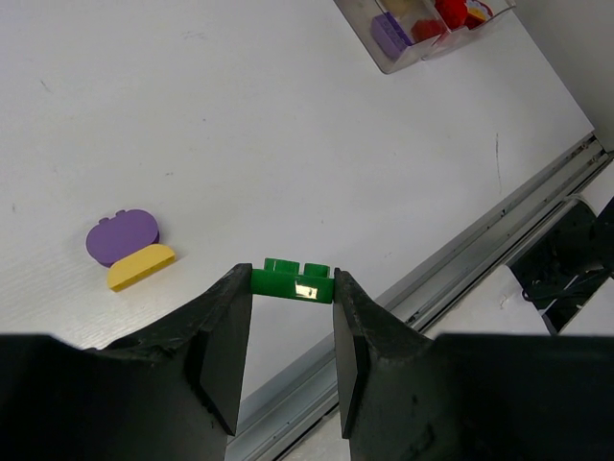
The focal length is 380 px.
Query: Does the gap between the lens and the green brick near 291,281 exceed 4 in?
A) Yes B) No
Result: A
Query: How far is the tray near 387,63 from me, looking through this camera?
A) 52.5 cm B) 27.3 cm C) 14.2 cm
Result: A
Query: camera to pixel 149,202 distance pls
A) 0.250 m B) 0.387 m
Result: B
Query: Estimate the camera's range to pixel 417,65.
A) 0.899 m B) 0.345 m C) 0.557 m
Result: C
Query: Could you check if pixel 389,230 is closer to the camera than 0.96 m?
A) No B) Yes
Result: B
